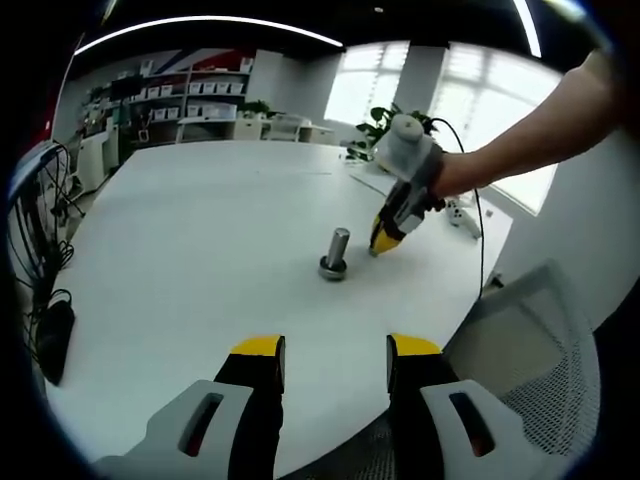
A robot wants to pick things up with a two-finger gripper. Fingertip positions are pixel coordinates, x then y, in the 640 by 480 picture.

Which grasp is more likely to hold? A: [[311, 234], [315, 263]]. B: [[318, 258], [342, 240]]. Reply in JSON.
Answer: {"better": "B", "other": "misses"}

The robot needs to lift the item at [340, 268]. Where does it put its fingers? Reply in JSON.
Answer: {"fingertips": [[314, 253], [356, 251]]}

